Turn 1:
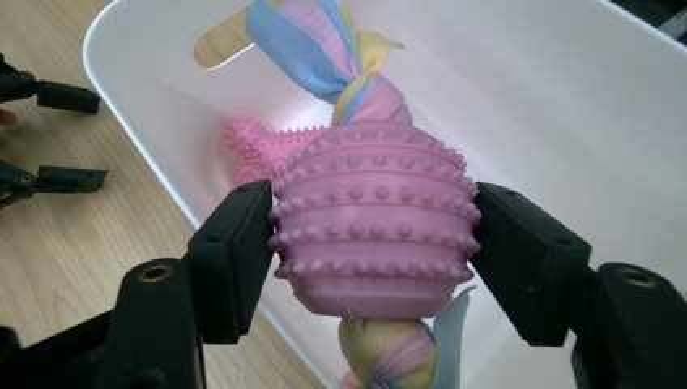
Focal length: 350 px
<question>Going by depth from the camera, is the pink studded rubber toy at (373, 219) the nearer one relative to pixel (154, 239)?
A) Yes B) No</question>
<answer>A)</answer>
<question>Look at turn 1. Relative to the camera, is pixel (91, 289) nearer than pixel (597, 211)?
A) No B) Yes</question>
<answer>A)</answer>
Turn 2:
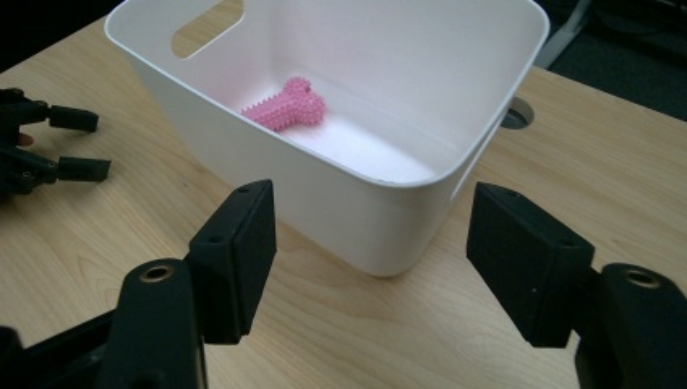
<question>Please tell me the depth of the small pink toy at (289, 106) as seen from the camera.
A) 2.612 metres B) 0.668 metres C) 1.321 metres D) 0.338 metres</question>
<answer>D)</answer>
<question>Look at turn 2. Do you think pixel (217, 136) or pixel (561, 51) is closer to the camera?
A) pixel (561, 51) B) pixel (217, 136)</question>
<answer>B)</answer>
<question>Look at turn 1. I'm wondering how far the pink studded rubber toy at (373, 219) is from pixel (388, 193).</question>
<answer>0.006 metres.</answer>
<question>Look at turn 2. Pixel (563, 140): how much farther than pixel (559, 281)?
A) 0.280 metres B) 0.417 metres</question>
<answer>A)</answer>
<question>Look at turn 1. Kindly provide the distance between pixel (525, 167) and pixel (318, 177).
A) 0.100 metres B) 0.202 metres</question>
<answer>B)</answer>
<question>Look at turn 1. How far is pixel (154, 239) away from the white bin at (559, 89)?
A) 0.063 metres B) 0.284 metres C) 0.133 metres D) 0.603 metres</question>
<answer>B)</answer>
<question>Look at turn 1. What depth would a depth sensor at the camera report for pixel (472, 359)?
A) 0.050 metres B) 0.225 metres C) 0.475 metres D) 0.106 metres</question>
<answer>B)</answer>
